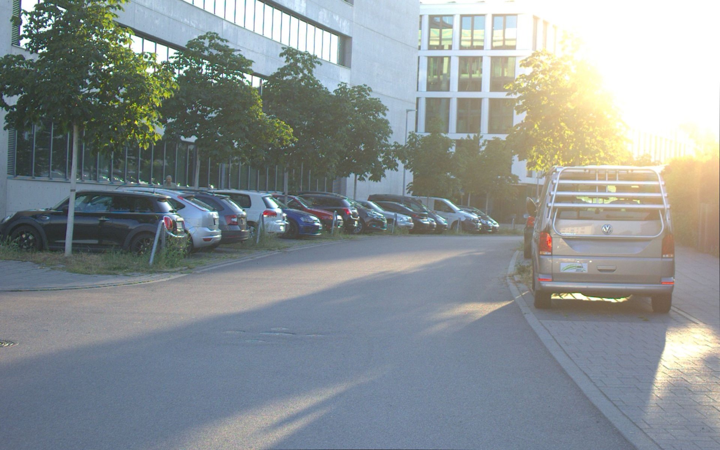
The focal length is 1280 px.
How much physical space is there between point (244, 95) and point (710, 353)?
21362 mm

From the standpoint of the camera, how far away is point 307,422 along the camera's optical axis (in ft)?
29.1

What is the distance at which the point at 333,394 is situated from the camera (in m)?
10.1

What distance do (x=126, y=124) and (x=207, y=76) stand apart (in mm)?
9541

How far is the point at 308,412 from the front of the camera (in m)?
9.14

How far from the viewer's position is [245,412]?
925 cm

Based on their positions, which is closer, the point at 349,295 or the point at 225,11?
the point at 349,295

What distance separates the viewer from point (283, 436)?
8323 mm

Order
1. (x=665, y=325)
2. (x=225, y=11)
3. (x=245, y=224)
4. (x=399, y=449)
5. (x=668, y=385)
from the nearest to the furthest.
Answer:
(x=399, y=449), (x=668, y=385), (x=665, y=325), (x=245, y=224), (x=225, y=11)

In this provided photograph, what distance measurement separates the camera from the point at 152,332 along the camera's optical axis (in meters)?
14.2

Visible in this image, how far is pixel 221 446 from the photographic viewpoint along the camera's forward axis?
7903mm

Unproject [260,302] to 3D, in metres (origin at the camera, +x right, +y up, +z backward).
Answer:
(-1.39, -1.16, -18.36)

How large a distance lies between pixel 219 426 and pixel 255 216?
74.5 feet

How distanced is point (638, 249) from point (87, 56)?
1236 centimetres

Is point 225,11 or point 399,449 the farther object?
point 225,11

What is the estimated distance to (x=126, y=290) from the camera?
20.1m

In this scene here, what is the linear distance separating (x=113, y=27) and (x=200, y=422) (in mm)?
16590

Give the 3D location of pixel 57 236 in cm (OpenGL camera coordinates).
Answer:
(-606, -31, -2589)

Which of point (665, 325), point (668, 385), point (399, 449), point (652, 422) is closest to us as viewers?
point (399, 449)

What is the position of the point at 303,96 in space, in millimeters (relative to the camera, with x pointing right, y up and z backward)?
(-1861, 4226, -44168)

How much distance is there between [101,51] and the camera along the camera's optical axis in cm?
2346

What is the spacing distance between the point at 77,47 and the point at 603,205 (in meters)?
11.9

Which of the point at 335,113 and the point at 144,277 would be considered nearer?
the point at 144,277
